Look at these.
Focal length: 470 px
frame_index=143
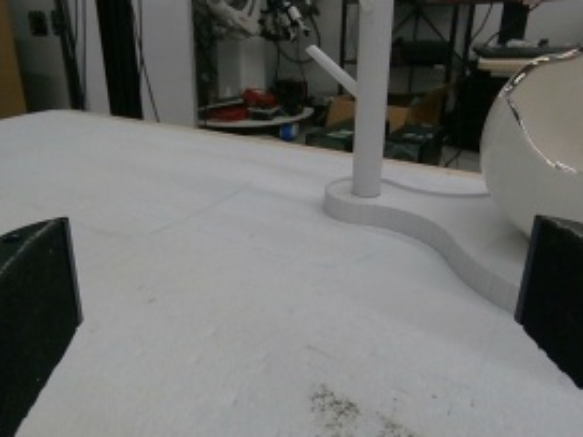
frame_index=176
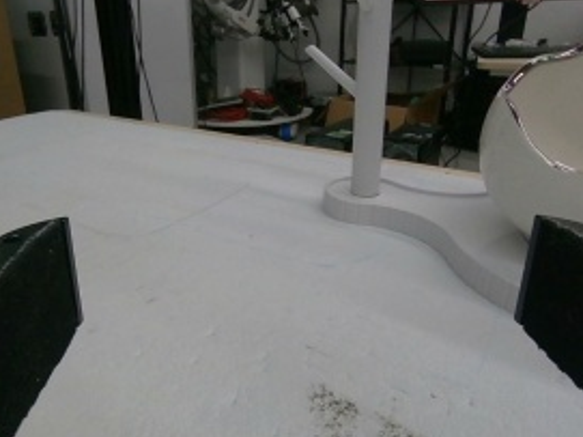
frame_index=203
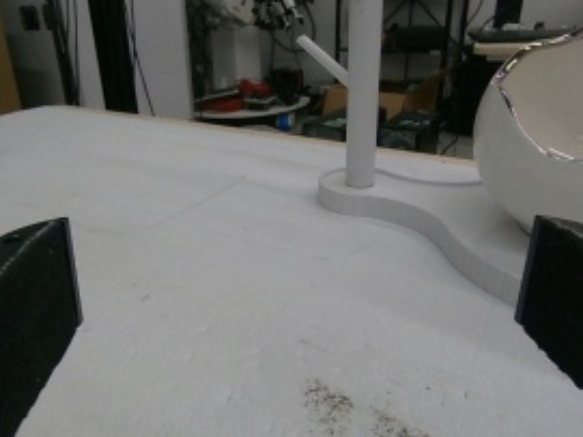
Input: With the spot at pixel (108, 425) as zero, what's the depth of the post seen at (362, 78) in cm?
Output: ~13.9 centimetres.
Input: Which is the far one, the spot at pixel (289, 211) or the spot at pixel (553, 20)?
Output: The spot at pixel (553, 20).
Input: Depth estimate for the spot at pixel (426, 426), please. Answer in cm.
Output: ~16.3 centimetres.
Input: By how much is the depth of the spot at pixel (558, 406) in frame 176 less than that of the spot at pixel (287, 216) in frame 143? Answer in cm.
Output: 15.4 centimetres.
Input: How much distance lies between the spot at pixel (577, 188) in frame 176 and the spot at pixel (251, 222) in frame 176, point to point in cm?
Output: ~18.6 centimetres.
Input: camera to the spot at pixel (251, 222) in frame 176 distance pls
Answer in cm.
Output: ~32.0 centimetres.
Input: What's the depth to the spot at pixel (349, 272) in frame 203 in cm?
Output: ~25.4 centimetres.
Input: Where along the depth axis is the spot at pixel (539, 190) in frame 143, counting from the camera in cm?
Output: ~22.8 centimetres.
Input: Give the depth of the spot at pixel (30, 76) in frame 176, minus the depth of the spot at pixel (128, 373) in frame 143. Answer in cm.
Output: 200.4 centimetres.
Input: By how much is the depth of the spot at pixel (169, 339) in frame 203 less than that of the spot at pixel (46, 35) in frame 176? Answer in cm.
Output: 185.8 centimetres.
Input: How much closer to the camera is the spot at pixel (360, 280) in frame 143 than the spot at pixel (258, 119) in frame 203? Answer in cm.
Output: 266.2 centimetres.
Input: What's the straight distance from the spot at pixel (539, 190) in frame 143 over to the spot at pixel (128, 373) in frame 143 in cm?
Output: ~20.1 centimetres.
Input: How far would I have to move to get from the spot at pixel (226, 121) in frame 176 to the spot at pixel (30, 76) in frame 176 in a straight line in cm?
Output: ~114.6 centimetres.
